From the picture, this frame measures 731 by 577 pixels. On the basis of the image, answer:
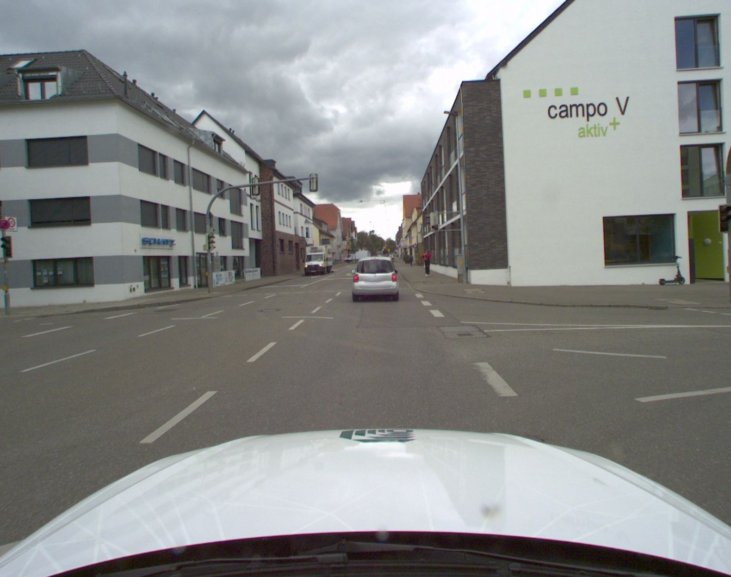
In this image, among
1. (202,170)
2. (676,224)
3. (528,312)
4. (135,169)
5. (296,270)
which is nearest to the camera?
(528,312)

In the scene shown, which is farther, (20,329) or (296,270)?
(296,270)

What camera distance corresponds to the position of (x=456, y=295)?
1739cm

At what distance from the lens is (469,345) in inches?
300

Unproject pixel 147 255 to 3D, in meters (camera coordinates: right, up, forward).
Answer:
(-10.93, 1.67, 22.67)

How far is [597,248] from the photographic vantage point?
66.6 ft

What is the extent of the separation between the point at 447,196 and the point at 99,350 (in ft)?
75.5

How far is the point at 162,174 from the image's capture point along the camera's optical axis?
2449 cm

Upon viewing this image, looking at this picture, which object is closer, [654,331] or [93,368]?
[93,368]

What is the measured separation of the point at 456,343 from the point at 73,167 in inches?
810

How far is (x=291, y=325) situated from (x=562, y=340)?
5822 millimetres

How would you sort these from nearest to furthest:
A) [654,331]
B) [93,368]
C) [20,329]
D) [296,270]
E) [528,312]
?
1. [93,368]
2. [654,331]
3. [528,312]
4. [20,329]
5. [296,270]

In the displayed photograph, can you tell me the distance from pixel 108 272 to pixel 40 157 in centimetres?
619

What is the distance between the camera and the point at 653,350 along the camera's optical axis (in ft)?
22.1

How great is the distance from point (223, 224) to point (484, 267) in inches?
821

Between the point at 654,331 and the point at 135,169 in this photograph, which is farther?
the point at 135,169

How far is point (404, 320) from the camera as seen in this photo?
10.7m

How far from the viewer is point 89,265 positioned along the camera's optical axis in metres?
21.0

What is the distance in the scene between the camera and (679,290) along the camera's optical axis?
16.9m

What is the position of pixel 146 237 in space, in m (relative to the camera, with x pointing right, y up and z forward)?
(-10.95, 2.55, 22.54)

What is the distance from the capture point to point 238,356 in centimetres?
727

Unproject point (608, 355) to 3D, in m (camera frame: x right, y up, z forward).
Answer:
(3.55, -0.96, 6.58)

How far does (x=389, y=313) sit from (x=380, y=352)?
481cm
